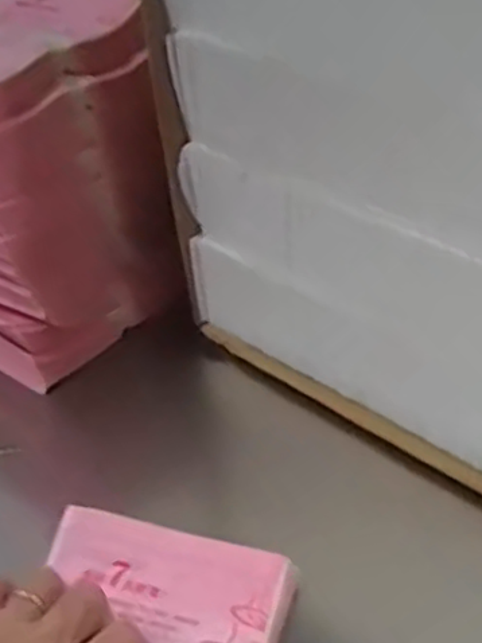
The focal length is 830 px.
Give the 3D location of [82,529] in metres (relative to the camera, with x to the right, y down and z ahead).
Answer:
(-0.087, 0.114, 0.450)

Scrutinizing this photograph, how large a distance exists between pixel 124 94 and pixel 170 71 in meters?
0.038

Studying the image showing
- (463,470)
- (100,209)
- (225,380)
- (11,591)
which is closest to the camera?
(11,591)

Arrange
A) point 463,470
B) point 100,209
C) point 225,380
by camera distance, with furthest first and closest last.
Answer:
1. point 225,380
2. point 100,209
3. point 463,470

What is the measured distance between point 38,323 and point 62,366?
0.036 metres

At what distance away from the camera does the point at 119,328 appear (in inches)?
23.95

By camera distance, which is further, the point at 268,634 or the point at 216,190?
the point at 216,190

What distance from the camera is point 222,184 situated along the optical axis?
514mm

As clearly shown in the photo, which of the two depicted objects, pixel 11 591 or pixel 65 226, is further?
pixel 65 226

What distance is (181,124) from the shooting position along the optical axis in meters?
0.525

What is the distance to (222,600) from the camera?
424 mm

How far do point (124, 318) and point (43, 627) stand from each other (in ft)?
0.924

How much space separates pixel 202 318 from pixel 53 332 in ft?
0.340

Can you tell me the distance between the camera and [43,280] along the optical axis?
532mm

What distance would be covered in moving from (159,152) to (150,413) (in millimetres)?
202

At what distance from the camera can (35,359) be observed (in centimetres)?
56.2

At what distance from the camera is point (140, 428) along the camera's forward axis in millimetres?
654

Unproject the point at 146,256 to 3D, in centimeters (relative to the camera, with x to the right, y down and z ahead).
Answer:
(-6.9, -4.7, 60.6)

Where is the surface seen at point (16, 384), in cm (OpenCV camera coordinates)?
(-16.4, 4.6, 60.9)

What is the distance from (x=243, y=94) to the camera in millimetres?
482

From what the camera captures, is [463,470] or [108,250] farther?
[108,250]

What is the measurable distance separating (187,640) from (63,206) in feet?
0.885

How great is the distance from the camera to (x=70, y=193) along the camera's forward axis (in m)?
0.523
